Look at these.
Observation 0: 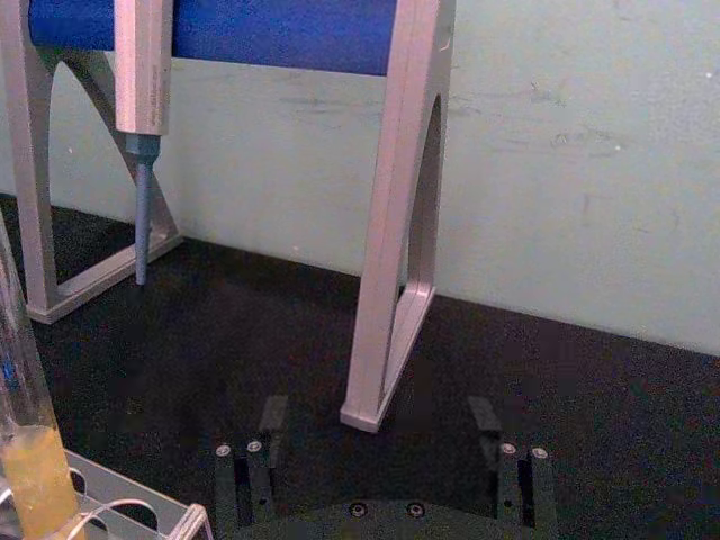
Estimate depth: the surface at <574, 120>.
32.2cm.

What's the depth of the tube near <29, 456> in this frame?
16.3cm.

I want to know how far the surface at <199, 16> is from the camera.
25.3cm.

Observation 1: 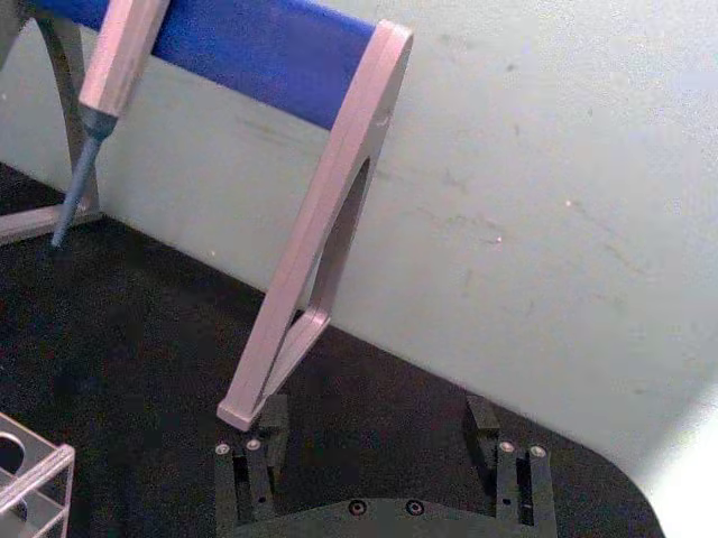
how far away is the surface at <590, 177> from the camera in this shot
36.2cm.

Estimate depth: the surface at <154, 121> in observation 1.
45.5cm.

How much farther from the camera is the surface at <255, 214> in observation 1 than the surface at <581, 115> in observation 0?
14.0cm.

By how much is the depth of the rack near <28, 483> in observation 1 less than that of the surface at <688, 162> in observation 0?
14.4cm.

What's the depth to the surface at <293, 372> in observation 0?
32.7cm.

